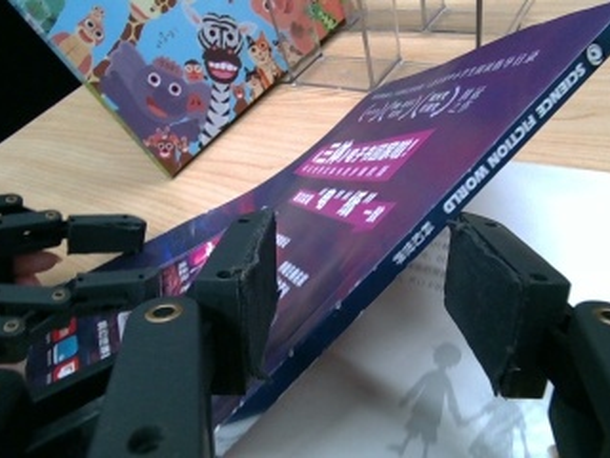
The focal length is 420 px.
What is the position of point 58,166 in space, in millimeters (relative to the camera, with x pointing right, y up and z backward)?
(-220, 55, -380)

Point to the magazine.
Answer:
(384, 182)

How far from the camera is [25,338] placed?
17.4 centimetres

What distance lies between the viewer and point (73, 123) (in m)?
0.437

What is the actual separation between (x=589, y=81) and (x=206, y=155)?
0.903 feet

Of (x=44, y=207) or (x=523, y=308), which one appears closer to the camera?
(x=523, y=308)

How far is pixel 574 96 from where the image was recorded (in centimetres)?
25.5

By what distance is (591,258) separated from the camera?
141mm

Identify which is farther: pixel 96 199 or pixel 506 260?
pixel 96 199

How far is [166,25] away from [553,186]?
27.3 cm

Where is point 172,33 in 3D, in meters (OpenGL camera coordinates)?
(-0.095, 0.141, -0.302)

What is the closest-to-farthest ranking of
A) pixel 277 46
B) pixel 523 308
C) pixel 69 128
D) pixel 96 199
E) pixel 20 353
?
pixel 523 308
pixel 20 353
pixel 96 199
pixel 277 46
pixel 69 128

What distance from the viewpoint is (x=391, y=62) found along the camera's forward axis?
12.80 inches

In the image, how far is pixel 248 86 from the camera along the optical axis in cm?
34.6

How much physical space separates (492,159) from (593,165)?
0.555 feet

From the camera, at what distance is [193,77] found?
1.035 feet

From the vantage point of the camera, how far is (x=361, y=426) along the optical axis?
0.415 ft

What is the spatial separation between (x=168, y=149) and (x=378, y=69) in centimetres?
17.0
